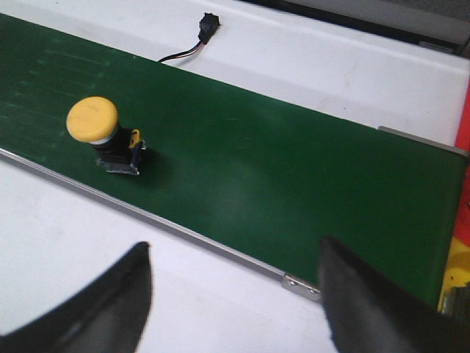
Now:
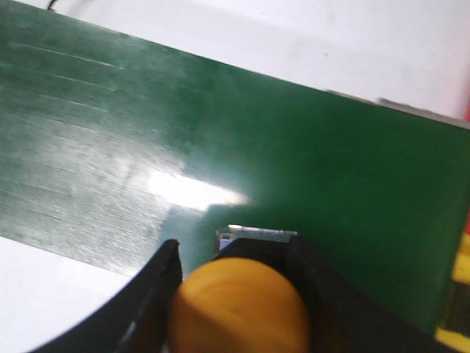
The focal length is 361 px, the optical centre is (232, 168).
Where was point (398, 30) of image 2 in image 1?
[400, 95]
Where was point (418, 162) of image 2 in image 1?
[407, 169]
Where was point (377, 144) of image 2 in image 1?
[376, 154]
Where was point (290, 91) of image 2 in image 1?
[315, 117]
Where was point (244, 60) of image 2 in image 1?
hidden
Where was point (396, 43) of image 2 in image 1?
[398, 103]
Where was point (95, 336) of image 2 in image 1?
on the gripper
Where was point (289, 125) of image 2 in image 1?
[313, 138]
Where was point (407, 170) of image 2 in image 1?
[399, 174]
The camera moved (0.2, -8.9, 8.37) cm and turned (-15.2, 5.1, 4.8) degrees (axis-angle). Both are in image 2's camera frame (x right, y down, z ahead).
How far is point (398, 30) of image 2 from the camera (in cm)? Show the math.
In image 1: (400, 95)
Lens distortion: small
Corrected for the turn = (400, 95) rotated by (15.2, -5.1, -4.8) degrees = (366, -22)
Disparity in y = -22 - 30 = -52 px
Pixels from centre = -22 - 168 = -190 px
Depth = (focal length * move down - pixels from centre * move ahead) / disparity = (361 * (-8.9) - (-190) * 8.37) / (-52) = (-3212.9 - (-1590.3)) / (-52) = -1622.6 / (-52) = 31.2 cm
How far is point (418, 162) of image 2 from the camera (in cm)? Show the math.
In image 1: (407, 169)
Lens distortion: small
Corrected for the turn = (407, 169) rotated by (15.2, -5.1, -4.8) degrees = (370, 59)
Disparity in y = 59 - 162 = -103 px
Pixels from centre = 59 - 168 = -109 px
Depth = (focal length * move down - pixels from centre * move ahead) / disparity = (361 * (-8.9) - (-109) * 8.37) / (-103) = (-3212.9 - (-912.33)) / (-103) = -2300.57 / (-103) = 22.3 cm
